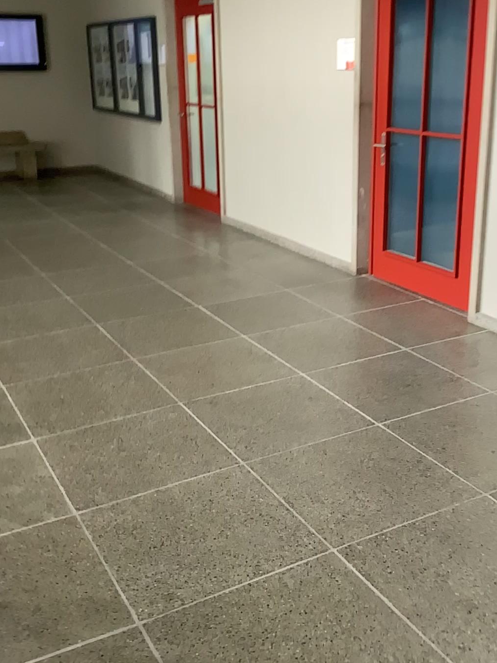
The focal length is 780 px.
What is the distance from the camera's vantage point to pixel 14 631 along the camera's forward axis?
2376 millimetres

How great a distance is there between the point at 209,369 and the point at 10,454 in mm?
1164

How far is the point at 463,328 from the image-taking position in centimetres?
467

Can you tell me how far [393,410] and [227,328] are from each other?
139cm

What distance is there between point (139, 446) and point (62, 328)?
1636mm

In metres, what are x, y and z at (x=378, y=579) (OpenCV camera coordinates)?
(0.42, 0.79, 2.54)

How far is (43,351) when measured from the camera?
4513 millimetres

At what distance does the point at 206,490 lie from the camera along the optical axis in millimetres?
3079

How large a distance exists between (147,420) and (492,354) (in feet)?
6.37

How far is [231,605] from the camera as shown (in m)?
2.45

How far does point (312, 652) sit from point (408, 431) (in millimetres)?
1410

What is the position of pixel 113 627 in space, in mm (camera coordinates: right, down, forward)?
(-392, 861, 2381)

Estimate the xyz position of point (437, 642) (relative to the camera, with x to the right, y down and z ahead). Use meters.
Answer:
(0.54, 0.88, 2.27)

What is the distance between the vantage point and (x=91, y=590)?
2.54m

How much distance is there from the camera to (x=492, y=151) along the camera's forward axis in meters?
4.42

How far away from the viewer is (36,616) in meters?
2.43

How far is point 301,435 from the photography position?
348 centimetres
